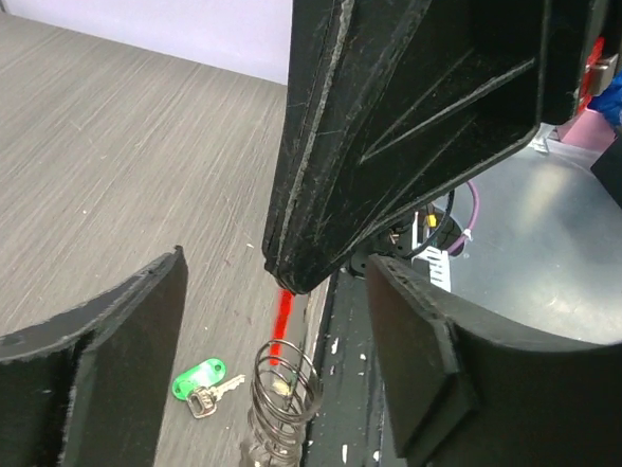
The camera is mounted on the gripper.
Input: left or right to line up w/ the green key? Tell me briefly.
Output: The green key is positioned to the gripper's left.
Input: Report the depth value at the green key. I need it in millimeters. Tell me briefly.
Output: The scene depth at the green key is 365 millimeters.
